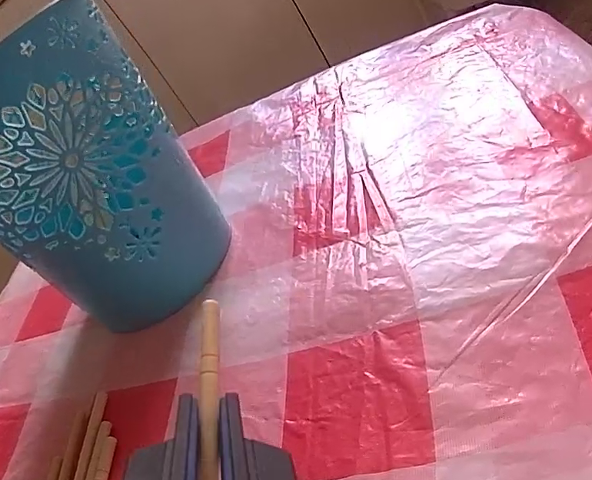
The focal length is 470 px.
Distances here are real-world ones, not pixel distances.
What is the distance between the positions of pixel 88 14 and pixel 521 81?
22.4cm

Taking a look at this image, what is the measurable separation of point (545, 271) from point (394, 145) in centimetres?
12.0

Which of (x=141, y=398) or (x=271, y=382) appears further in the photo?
(x=141, y=398)

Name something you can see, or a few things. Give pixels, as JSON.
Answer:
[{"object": "single chopstick", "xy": [206, 363]}]

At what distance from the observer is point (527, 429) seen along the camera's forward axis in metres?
0.120

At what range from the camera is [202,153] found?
36.0 cm

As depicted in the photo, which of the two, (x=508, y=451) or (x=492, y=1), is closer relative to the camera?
(x=508, y=451)

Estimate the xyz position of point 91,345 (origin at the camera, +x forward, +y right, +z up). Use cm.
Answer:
(24.8, -11.7, -6.0)

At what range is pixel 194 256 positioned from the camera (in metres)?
0.233

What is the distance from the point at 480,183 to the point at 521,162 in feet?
0.076

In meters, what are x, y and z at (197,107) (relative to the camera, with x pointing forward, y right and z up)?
(1.122, -0.233, 0.330)

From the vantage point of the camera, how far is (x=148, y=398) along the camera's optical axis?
19.8 cm

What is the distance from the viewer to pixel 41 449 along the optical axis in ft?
0.656

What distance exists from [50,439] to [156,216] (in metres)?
0.128

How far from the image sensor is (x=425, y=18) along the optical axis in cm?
85.0

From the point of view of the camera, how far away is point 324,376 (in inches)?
6.67

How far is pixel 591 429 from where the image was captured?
10.9 centimetres

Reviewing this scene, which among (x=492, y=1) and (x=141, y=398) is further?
(x=492, y=1)
